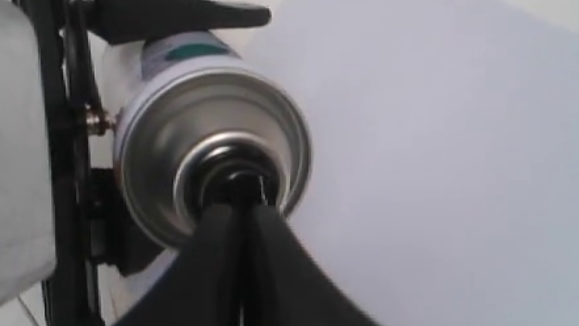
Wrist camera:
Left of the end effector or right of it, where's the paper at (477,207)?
right
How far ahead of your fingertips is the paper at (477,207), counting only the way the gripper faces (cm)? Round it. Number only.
12
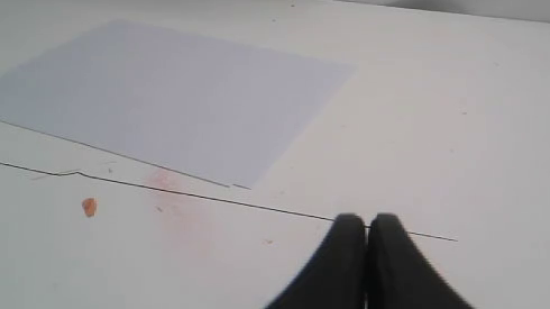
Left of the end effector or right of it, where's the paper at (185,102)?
left
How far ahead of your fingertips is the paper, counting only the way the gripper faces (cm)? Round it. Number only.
38
